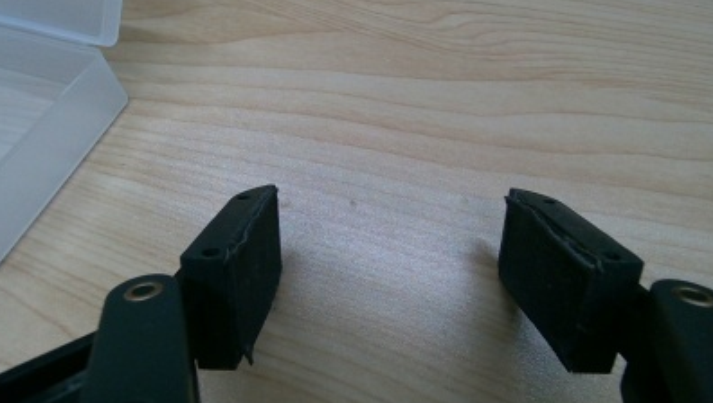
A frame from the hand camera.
| range delta the surface at column 339, row 81 minus the surface at column 92, row 232 | 29 mm |
| proximity winner the surface at column 254, row 168 vs the surface at column 195, row 69 | the surface at column 254, row 168 |
| sensor-to-surface at column 85, row 15 distance | 120 mm |
